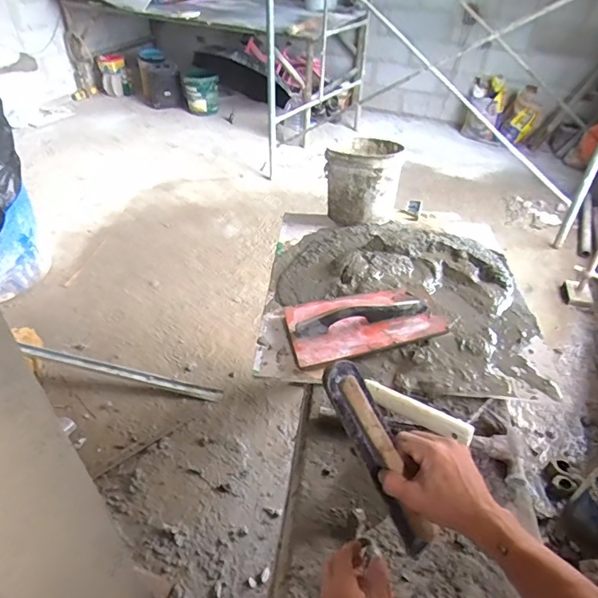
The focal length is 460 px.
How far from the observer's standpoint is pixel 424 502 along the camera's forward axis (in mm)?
445

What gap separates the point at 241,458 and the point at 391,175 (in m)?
1.07

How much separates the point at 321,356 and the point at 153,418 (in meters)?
1.11

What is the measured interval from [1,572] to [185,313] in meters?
1.84

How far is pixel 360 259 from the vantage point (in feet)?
3.36

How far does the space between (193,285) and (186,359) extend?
1.611 feet

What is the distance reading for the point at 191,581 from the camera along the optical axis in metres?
1.31

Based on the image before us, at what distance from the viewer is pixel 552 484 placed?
5.067ft

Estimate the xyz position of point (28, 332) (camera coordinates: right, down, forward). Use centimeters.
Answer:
(-110.4, 13.5, 187.8)

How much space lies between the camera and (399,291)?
3.131 ft

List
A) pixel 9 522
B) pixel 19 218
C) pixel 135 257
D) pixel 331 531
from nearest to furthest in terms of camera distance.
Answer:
pixel 9 522 → pixel 331 531 → pixel 19 218 → pixel 135 257

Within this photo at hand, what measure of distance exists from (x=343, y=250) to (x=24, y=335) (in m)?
1.47

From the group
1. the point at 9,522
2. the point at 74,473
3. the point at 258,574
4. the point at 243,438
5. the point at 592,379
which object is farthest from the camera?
the point at 592,379

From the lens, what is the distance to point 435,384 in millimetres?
832

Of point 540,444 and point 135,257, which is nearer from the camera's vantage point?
point 540,444

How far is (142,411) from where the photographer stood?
1.75m

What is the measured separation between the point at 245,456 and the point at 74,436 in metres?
0.61

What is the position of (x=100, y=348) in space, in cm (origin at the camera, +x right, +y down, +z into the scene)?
(-86.4, 21.4, 200.7)

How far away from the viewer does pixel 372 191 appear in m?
1.16

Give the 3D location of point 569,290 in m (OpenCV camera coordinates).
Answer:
(1.384, -0.043, 2.353)

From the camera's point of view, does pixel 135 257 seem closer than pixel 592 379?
No

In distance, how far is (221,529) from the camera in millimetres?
1436

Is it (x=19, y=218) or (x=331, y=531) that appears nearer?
(x=331, y=531)
